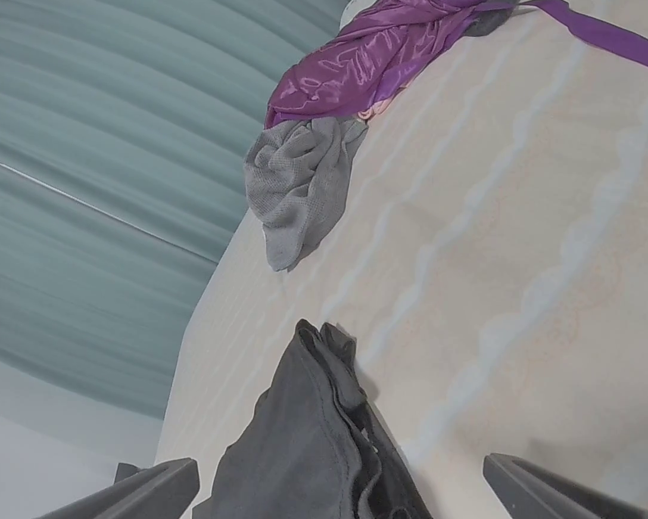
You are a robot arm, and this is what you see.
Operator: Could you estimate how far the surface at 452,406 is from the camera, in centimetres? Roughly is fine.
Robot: 13
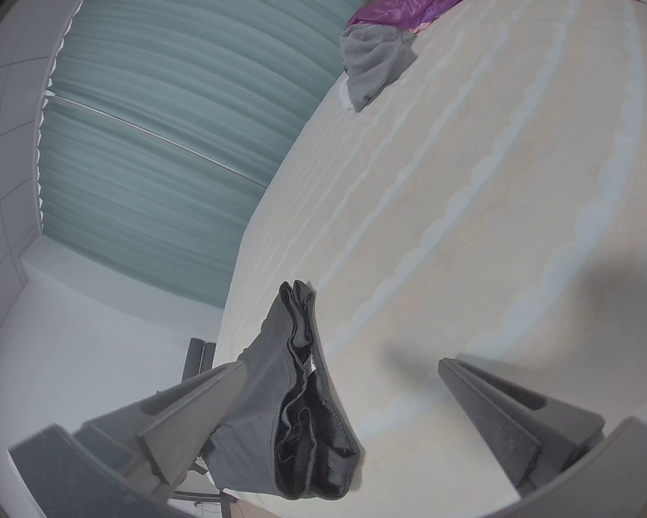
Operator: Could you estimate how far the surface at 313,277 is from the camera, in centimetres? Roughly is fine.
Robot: 25
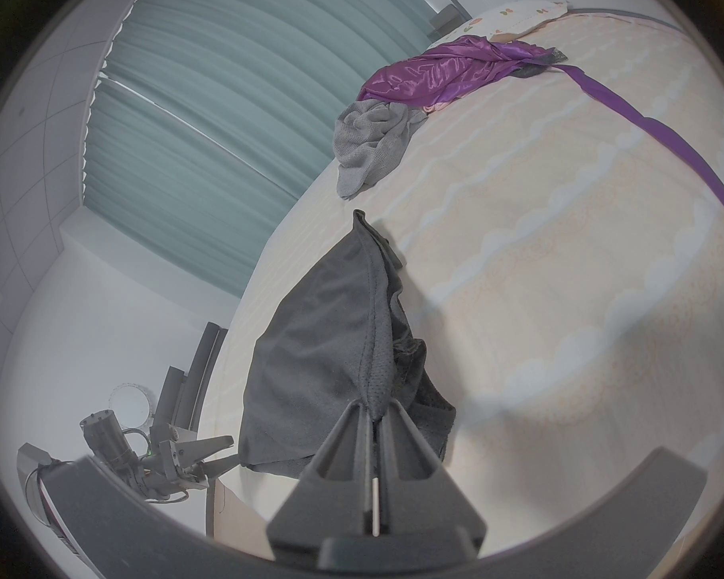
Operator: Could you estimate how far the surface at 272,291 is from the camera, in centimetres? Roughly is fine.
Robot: 51
